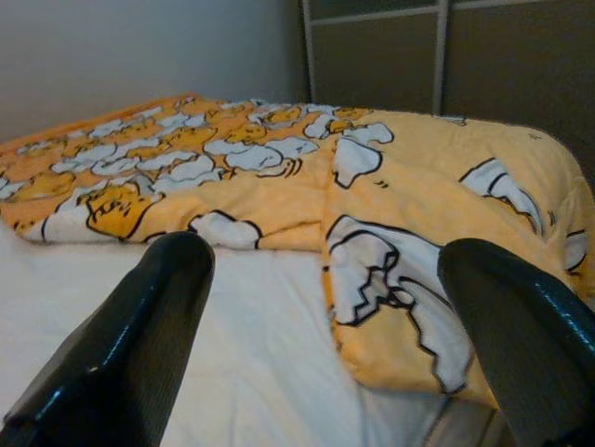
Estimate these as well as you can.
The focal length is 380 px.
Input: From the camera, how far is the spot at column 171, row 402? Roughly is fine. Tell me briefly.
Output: About 80 millimetres from the camera.
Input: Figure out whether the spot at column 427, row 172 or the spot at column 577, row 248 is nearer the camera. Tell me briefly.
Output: The spot at column 427, row 172 is in front.
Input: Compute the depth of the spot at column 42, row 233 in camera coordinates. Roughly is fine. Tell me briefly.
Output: I'd estimate 575 millimetres.
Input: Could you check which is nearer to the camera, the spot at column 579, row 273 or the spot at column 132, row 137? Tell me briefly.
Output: I'd say the spot at column 579, row 273.
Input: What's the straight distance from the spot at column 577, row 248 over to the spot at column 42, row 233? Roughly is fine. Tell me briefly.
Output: ~905 millimetres
